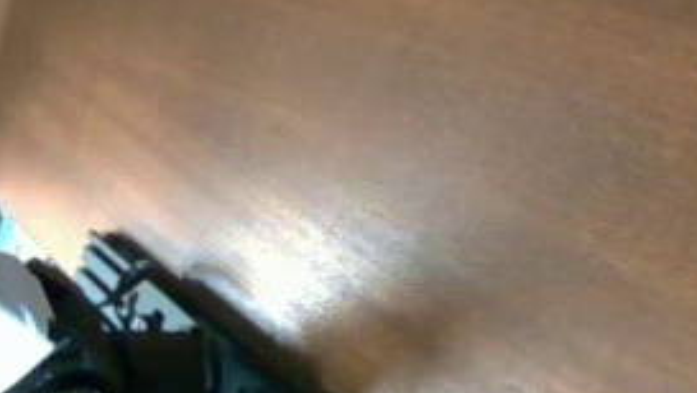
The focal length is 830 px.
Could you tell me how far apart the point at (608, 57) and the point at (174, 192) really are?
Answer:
14.7 inches
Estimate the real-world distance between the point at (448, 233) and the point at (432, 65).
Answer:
4.0 inches
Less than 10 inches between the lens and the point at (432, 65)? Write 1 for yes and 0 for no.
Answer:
0
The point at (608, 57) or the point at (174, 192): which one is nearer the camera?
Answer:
The point at (608, 57)
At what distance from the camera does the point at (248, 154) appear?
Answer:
23.5 inches
